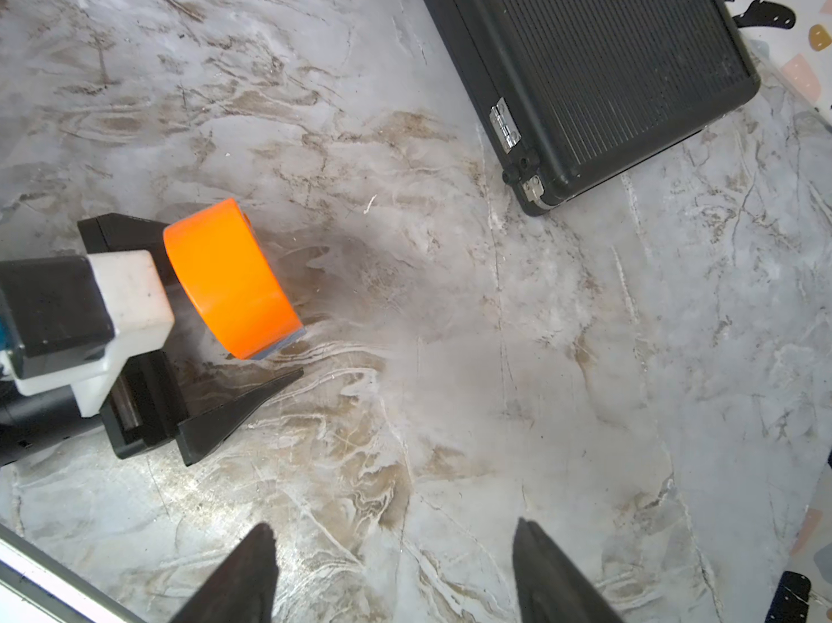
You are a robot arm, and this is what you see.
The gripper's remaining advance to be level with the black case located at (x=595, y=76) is 264 millimetres.
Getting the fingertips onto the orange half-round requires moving 69 millimetres to the left, 32 millimetres up and 82 millimetres forward.
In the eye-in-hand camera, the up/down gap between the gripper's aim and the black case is 118 millimetres up.
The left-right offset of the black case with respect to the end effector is 142 millimetres to the right.
